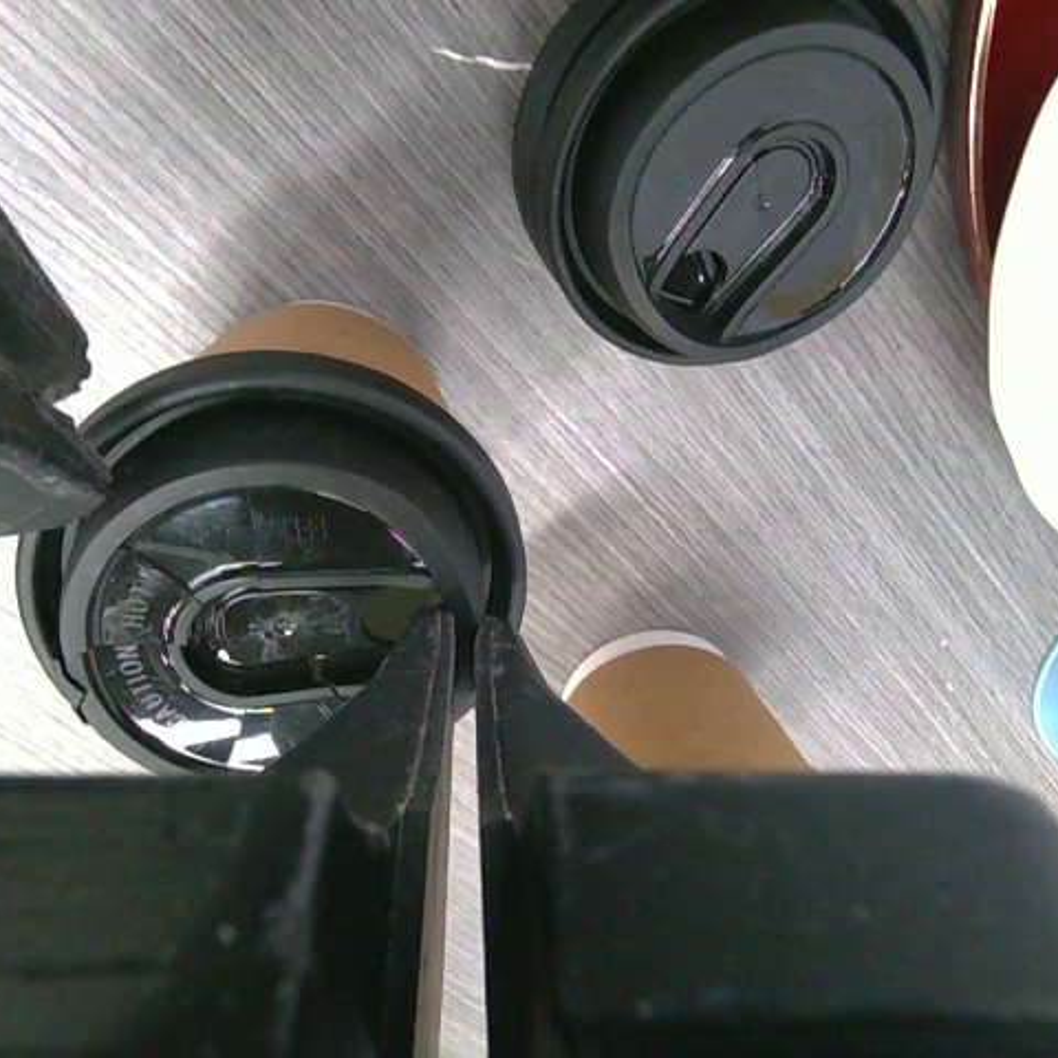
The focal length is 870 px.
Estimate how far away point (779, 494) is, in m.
0.262
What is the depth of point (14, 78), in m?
0.194
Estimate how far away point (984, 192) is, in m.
0.197
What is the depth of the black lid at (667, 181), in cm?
18.5
